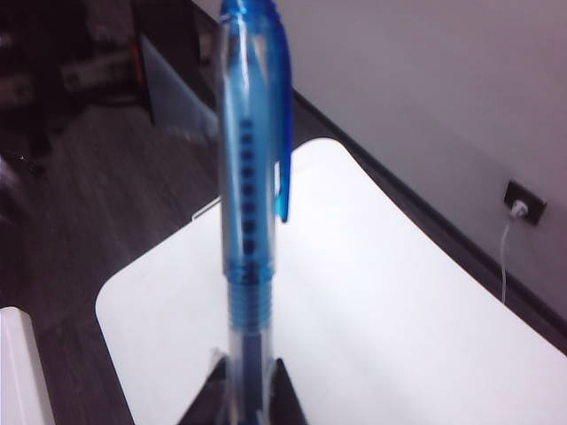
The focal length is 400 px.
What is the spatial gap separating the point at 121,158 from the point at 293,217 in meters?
1.418

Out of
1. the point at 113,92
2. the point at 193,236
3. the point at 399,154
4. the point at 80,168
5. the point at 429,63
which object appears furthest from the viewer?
the point at 80,168

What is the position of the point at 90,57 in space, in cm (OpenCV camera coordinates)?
(-9.2, -7.1, 18.8)

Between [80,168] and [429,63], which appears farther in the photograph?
[80,168]

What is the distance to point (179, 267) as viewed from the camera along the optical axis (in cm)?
61.1

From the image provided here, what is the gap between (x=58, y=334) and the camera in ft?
4.446

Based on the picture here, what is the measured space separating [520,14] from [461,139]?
0.350 metres

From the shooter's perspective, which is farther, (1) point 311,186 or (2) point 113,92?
(1) point 311,186

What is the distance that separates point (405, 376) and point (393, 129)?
0.857 m

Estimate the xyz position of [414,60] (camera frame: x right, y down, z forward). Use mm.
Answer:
(283, -340, 913)

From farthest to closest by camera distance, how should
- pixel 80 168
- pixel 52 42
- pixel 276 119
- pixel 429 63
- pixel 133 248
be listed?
pixel 80 168 → pixel 133 248 → pixel 429 63 → pixel 52 42 → pixel 276 119

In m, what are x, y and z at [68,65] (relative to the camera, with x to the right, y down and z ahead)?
(-0.099, -0.066, 0.181)

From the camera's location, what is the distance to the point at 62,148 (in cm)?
195.2

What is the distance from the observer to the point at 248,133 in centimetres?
8.7

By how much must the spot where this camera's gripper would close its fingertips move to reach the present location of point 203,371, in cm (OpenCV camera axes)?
(-10.0, 16.7, 41.9)

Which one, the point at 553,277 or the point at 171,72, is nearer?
the point at 171,72

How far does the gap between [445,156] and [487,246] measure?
0.966ft

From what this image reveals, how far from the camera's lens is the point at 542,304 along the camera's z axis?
41.11 inches

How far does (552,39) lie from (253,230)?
0.689 meters

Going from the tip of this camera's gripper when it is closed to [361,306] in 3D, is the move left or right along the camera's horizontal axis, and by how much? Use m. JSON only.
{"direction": "right", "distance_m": 0.102}

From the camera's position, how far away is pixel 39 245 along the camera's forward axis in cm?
161.2

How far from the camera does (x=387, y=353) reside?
481 millimetres

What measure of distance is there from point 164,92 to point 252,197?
13.2cm

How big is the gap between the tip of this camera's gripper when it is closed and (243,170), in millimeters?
47

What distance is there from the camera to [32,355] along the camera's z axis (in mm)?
512

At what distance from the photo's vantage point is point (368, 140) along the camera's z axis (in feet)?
4.509

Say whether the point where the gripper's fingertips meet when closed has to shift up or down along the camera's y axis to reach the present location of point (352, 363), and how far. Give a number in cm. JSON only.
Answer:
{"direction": "down", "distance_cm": 14.6}
